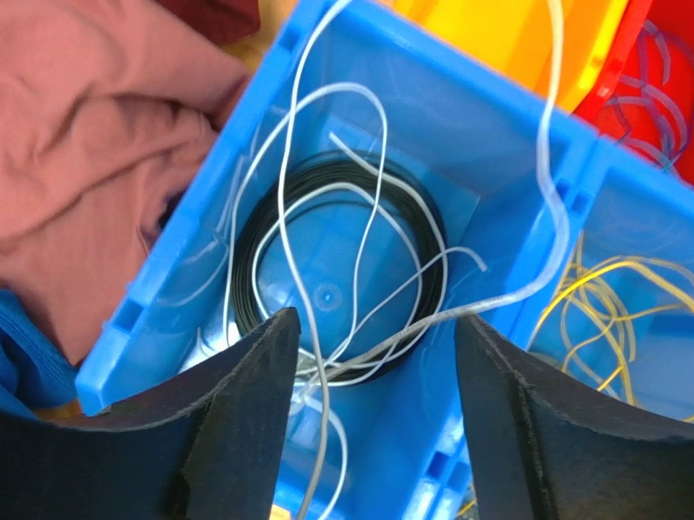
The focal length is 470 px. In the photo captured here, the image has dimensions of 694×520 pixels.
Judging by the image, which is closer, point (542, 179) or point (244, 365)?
point (244, 365)

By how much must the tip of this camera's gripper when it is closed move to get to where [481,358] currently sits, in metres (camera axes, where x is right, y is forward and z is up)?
(0.023, -0.038, -0.003)

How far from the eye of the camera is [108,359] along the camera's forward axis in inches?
7.40

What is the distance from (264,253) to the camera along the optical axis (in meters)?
0.30

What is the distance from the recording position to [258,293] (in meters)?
0.30

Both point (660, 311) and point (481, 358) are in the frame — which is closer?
point (481, 358)

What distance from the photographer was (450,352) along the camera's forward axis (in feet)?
0.77

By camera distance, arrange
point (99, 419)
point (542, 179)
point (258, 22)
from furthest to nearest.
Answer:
point (258, 22) → point (542, 179) → point (99, 419)

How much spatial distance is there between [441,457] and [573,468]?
15.0 cm

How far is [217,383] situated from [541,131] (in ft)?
0.64

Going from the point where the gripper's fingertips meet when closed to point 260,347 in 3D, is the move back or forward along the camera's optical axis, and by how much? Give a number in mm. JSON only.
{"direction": "back", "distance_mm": 40}

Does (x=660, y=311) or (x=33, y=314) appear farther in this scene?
(x=660, y=311)

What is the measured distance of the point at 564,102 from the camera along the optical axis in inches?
10.53

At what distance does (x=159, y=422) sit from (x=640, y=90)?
39.6 cm

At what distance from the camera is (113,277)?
250mm

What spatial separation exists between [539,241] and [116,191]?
210 millimetres

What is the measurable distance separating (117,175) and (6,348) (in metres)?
0.10

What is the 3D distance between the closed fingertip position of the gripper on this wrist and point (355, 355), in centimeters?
16.0

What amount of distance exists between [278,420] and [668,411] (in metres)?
0.27

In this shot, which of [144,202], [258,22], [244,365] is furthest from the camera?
[258,22]

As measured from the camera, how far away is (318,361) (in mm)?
292

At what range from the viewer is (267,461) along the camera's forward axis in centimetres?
11.0

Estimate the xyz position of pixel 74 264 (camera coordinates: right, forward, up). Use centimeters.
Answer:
(-14.4, 25.7, -0.3)

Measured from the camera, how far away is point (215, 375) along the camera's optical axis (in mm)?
92

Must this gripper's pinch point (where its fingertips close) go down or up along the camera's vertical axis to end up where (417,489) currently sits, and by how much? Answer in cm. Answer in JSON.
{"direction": "down", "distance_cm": 7.7}

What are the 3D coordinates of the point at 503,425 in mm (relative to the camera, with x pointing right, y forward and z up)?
(31, 91, -33)

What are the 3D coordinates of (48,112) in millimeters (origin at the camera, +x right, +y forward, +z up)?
(-151, 247, 75)
